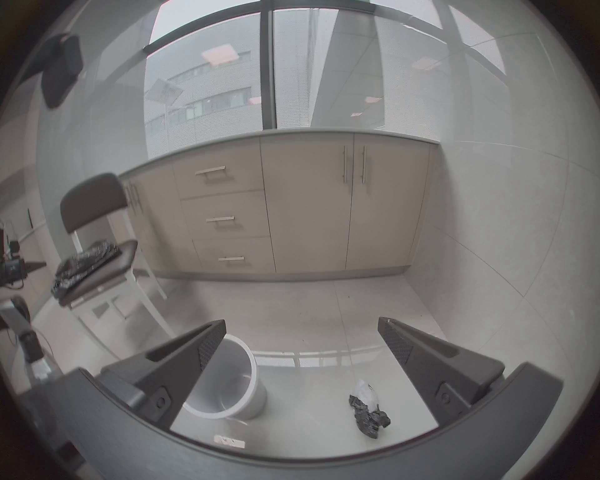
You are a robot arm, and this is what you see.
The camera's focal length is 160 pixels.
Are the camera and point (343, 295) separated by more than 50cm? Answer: Yep.
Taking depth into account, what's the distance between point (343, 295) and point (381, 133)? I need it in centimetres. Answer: Roughly 79.6cm.
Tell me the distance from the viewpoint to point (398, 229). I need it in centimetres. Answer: The depth is 74.5cm.
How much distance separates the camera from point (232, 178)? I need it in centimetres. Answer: 64.2cm or so.
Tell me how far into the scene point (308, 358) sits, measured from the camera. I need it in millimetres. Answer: About 548mm.
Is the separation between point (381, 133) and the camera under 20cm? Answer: Nope.
